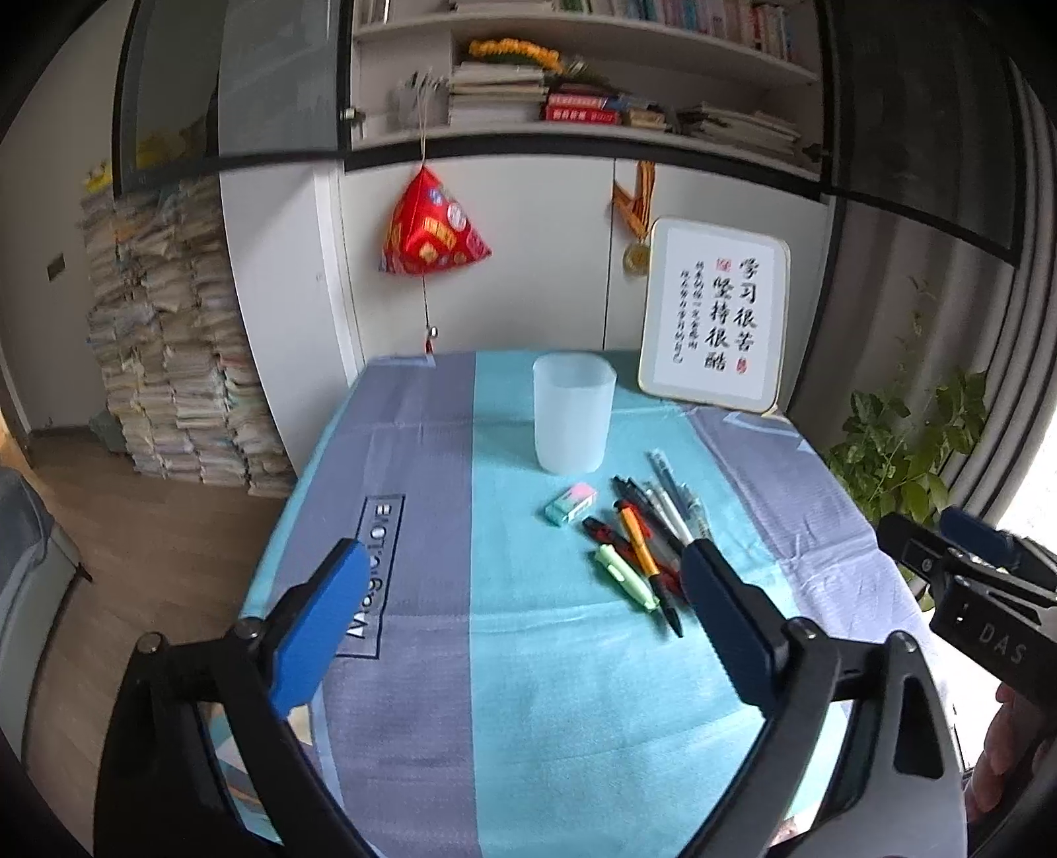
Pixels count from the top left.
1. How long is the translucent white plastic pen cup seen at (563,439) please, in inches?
4.4 in
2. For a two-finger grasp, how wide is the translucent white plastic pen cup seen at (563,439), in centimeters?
6.7 cm
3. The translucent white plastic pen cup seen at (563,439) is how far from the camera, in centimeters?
35.9 cm
